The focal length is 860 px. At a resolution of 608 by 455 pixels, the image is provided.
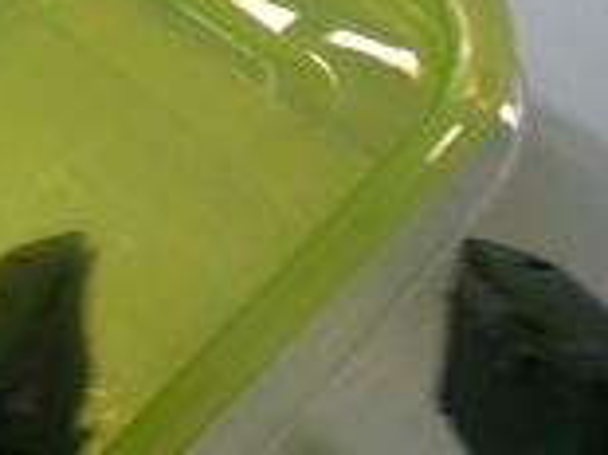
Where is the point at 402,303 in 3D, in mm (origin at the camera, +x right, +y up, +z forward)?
(15, -13, 143)

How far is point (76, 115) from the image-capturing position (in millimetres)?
170

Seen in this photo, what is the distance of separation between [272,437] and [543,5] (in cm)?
10.2

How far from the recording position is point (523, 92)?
0.17m

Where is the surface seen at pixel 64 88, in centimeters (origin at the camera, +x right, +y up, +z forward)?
(-5.0, 2.9, 17.2)

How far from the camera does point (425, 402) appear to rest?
144mm

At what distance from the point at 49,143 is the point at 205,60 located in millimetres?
36

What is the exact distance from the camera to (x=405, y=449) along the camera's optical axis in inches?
5.54

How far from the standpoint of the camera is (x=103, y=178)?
0.17m

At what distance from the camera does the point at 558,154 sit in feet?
0.54

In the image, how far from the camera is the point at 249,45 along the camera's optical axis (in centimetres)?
17.1

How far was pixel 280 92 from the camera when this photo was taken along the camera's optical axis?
16.7 cm

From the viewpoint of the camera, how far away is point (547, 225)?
0.514ft

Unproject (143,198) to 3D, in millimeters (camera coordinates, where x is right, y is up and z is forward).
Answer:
(-31, 6, 162)
